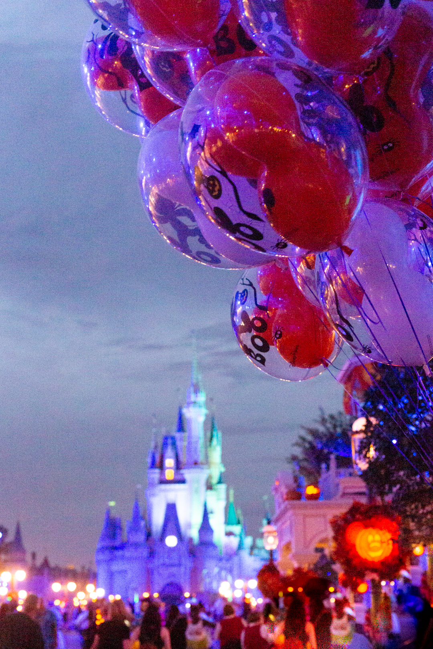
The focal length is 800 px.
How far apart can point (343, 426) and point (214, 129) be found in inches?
1250

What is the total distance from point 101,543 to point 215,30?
2897 inches

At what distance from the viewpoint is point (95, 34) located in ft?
15.2

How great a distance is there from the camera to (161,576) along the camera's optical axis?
7012 centimetres

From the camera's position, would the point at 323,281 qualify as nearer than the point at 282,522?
Yes

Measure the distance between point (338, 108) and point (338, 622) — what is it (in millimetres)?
7643

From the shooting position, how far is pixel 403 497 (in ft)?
42.7

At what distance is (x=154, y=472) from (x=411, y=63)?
77.3m

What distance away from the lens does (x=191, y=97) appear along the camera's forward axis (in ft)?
11.3

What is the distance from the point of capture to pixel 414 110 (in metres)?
3.52

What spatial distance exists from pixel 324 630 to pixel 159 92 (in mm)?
5064

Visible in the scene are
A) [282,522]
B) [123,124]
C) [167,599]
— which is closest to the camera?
[123,124]

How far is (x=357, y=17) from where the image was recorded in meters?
3.07

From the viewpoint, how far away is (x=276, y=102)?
312 cm

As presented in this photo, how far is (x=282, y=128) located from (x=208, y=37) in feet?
2.57

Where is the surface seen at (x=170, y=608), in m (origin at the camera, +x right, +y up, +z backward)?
(-0.60, -3.73, -10.46)

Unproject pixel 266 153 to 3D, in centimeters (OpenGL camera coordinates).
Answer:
(20, 67, -313)

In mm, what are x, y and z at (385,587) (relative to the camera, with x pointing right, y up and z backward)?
(2272, -3552, -10742)

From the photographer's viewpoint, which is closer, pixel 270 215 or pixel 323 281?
pixel 270 215

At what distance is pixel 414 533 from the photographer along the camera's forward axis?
48.1ft

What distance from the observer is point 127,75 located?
4.51 meters

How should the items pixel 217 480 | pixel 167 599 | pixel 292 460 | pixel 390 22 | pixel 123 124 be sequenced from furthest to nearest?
pixel 217 480, pixel 167 599, pixel 292 460, pixel 123 124, pixel 390 22
